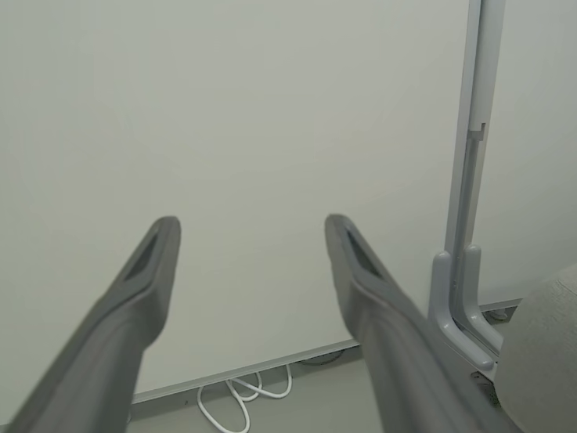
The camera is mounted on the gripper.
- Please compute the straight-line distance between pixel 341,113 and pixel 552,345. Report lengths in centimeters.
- 44.6 centimetres.
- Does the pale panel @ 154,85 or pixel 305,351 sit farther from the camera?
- Pixel 305,351.
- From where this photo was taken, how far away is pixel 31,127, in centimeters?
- 49.5 centimetres.
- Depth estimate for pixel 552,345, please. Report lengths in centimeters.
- 51.8 centimetres.
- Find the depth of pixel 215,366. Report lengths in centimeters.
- 72.8 centimetres.
